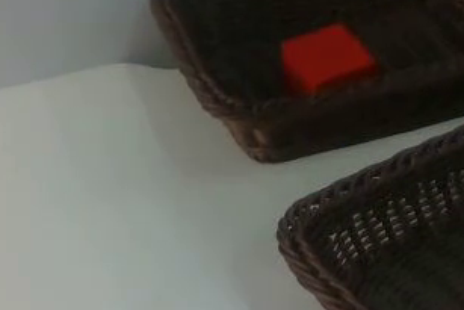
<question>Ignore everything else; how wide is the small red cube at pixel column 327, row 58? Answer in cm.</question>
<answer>5.6 centimeters</answer>
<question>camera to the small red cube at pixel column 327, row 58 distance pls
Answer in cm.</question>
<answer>63.8 centimeters</answer>
